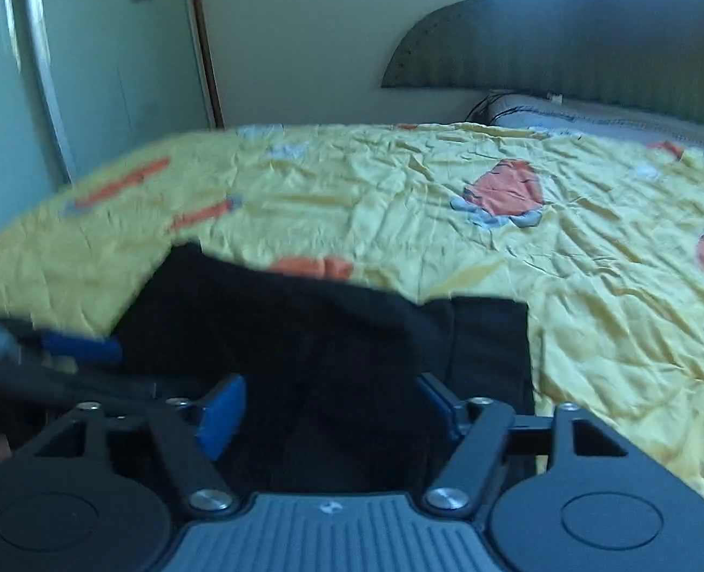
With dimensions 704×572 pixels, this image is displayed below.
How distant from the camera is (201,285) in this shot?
10.58 inches

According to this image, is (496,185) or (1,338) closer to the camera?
(1,338)

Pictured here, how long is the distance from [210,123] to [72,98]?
0.734 m

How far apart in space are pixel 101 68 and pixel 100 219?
2.905 ft

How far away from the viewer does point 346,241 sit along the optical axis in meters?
0.365

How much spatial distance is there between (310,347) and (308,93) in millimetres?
1465

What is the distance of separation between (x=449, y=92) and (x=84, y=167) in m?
1.236

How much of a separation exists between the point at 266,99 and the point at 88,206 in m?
1.179

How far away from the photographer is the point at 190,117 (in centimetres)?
144.3

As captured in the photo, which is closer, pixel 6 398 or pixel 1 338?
pixel 6 398

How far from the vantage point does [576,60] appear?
1.056 metres

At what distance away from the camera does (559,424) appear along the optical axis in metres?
0.079

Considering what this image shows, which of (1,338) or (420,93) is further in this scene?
(420,93)

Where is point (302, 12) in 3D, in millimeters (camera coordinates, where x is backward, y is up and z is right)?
(-1251, 1021, -170)

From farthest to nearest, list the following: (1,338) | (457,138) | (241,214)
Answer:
(457,138), (241,214), (1,338)

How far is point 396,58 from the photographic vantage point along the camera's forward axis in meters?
1.258

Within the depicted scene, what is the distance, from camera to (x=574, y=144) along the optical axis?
0.582m

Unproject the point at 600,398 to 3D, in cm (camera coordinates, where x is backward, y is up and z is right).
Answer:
(-19.5, -6.4, 14.4)

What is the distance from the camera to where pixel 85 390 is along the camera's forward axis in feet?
0.409

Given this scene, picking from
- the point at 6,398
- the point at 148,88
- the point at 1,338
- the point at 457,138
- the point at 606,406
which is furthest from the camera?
the point at 148,88

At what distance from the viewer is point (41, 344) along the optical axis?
0.570 ft

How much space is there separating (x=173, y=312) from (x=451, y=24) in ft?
4.385

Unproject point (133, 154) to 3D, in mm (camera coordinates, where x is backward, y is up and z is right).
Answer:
(-754, 288, -472)
